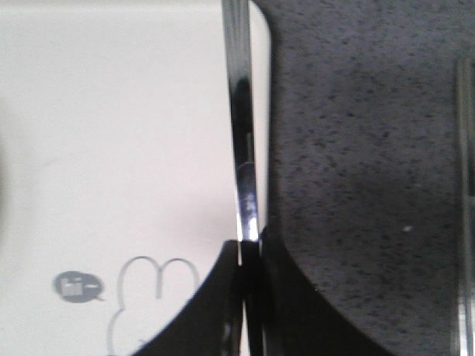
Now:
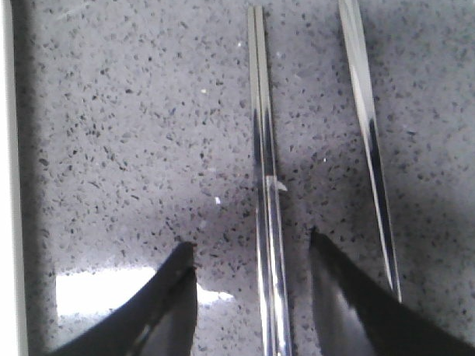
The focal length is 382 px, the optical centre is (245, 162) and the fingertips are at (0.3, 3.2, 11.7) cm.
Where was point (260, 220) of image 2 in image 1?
[460, 232]
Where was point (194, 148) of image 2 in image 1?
[404, 165]
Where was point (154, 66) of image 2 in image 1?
[372, 97]
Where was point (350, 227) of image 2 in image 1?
out of view
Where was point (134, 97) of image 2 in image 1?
[355, 120]
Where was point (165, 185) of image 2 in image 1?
[375, 192]
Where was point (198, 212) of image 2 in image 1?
[404, 218]
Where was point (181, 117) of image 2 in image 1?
[393, 140]
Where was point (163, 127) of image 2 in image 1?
[378, 145]
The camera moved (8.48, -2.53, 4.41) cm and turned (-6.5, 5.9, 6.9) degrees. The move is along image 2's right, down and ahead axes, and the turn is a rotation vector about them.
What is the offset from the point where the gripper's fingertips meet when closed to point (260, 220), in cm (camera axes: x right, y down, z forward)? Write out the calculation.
Match in image 1: (460, 232)
Lens distortion: small
Corrected for the turn = (460, 232) rotated by (6.5, -5.9, -6.9) degrees = (413, 163)
Parallax in x = 413 - 260 = 153 px
Pixels from centre = 413 - 245 = 168 px
Depth = (focal length * move right - pixels from centre * move ahead) / parallax = (382 * 8.48 - 168 * 4.41) / 153 = (3239.36 - 740.88) / 153 = 2498.48 / 153 = 16.3 cm
Right of the camera = (x - centre x) * depth / focal length = (260 - 245) * 16.3 / 382 = 0.6 cm
Down from the camera = (y - centre y) * depth / focal length = (220 - 162) * 16.3 / 382 = 2.5 cm
Offset = (right, down, depth) - fingertips = (0.6, 2.5, 16.3) - (0.3, 3.2, 11.7) = (0.3, -0.7, 4.6) cm
Between the fingers? no
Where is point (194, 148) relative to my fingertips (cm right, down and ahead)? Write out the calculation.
Match in image 1: (404, 165)
Lens distortion: small
Corrected for the turn = (404, 165) rotated by (6.5, -5.9, -6.9) degrees = (357, 106)
Parallax in x = 357 - 194 = 163 px
Pixels from centre = 357 - 245 = 112 px
Depth = (focal length * move right - pixels from centre * move ahead) / parallax = (382 * 8.48 - 112 * 4.41) / 163 = (3239.36 - 493.92) / 163 = 2745.44 / 163 = 16.8 cm
Right of the camera = (x - centre x) * depth / focal length = (194 - 245) * 16.8 / 382 = -2.2 cm
Down from the camera = (y - centre y) * depth / focal length = (148 - 162) * 16.8 / 382 = -0.6 cm
Offset = (right, down, depth) - fingertips = (-2.2, -0.6, 16.8) - (0.3, 3.2, 11.7) = (-2.5, -3.8, 5.1) cm
Between the fingers? no
